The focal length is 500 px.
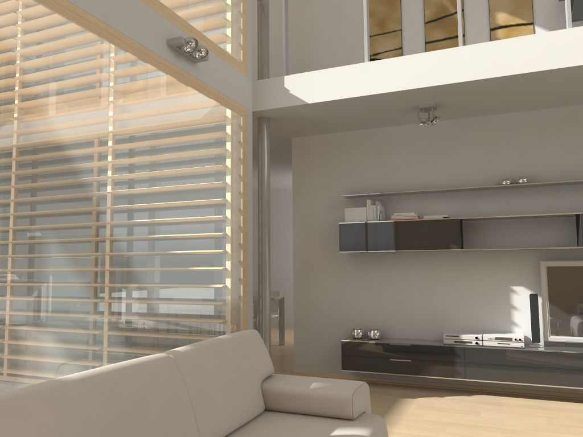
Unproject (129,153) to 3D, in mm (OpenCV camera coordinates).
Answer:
(-1033, -416, 3219)

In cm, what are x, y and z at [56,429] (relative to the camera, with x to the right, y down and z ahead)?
(-73, 66, 157)

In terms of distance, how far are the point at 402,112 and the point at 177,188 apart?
8.00 ft

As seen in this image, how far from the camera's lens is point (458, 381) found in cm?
497

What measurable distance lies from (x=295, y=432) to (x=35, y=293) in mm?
1459

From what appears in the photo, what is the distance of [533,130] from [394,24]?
186cm

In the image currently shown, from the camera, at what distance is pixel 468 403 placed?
4.43 metres

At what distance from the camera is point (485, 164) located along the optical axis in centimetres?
503

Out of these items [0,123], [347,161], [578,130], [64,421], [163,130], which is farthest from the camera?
[347,161]

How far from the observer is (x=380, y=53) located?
18.2 ft

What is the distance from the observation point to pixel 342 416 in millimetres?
2605

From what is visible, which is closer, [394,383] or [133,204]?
[133,204]

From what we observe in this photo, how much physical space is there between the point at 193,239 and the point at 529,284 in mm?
3190

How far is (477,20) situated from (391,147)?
153 cm

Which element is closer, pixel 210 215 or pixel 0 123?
pixel 0 123

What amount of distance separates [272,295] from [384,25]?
4482mm

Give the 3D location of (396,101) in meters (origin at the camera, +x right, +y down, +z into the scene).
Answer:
(0.96, -1.07, 4.60)

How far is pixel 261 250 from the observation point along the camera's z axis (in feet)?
16.1

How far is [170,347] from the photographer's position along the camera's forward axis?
139 inches

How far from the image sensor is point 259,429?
2467 millimetres

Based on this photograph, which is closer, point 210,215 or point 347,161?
point 210,215

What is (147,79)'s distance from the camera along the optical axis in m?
3.42

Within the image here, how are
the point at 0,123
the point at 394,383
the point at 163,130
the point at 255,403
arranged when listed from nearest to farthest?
the point at 0,123
the point at 255,403
the point at 163,130
the point at 394,383
